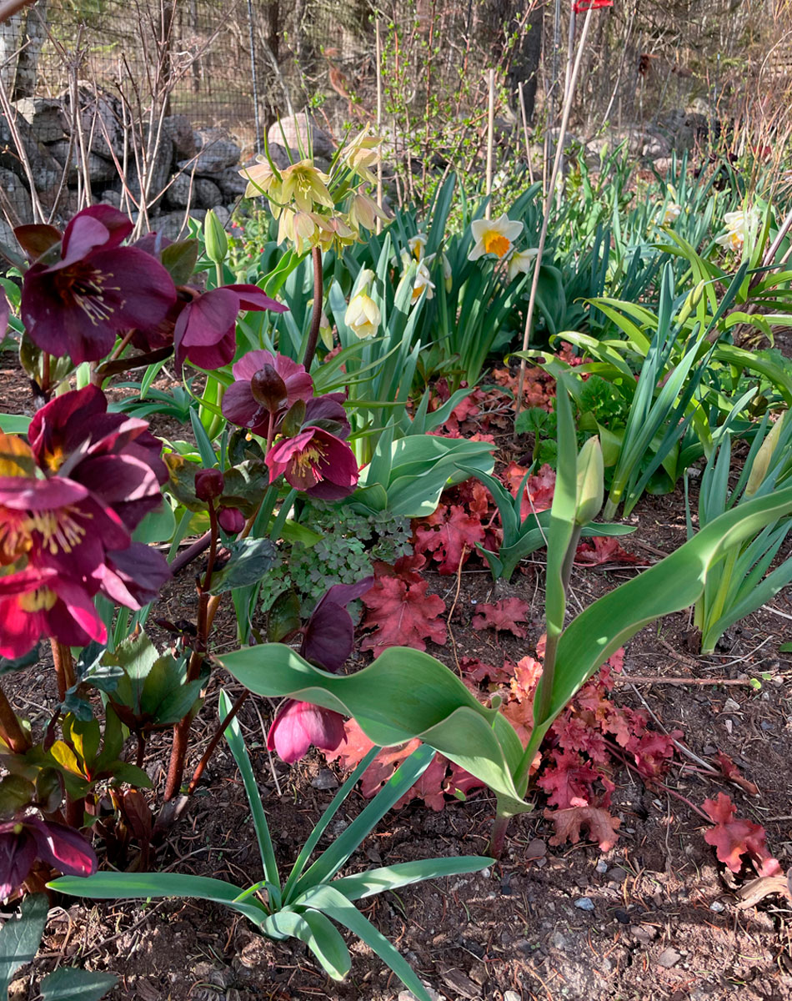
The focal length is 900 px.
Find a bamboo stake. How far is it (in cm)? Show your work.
Position in the image: (550, 205)
Edge pixels: (514, 419), (589, 7)
Size in the image = √((589 - 514)² + (419 - 7)²) = 419 px
Real size ≈ 75.0 cm
Depth = focal length · real size / size in the image = 900 · 75.0 / 419 = 161.1 cm
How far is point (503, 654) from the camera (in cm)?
139.2
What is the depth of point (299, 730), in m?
0.847
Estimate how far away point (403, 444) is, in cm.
152.9
